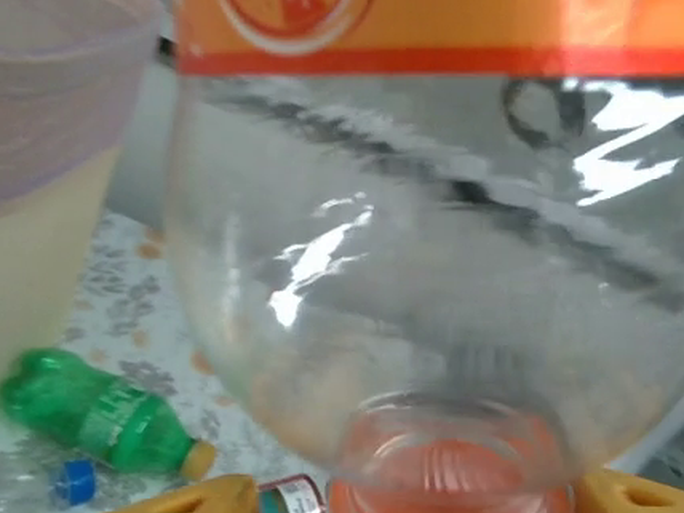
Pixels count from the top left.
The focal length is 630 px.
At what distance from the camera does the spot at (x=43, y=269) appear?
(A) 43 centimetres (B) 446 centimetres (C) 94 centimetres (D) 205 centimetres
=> (A)
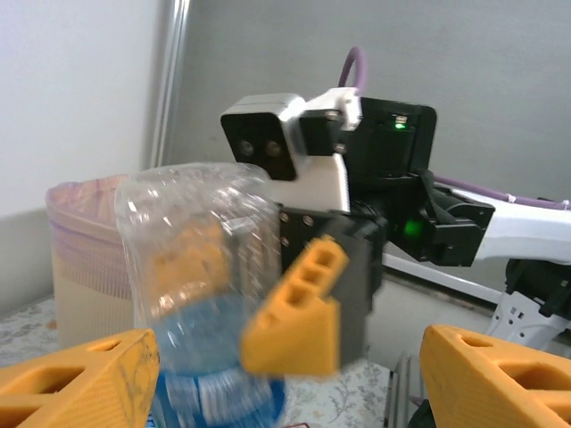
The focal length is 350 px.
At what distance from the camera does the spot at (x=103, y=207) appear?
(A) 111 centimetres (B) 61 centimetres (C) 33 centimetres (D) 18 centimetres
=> (B)
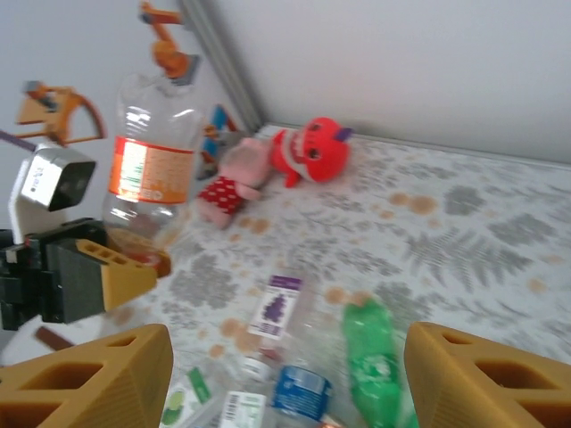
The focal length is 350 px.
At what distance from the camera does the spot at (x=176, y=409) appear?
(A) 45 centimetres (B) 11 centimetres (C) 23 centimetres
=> (A)
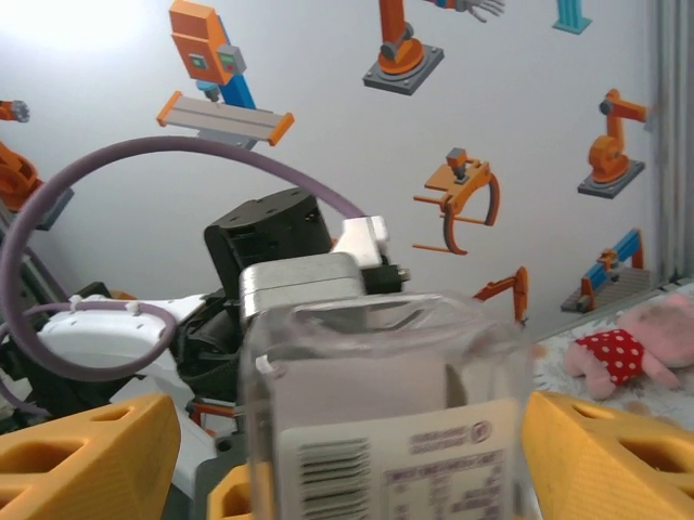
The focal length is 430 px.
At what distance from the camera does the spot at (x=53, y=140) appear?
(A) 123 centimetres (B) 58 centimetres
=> (B)
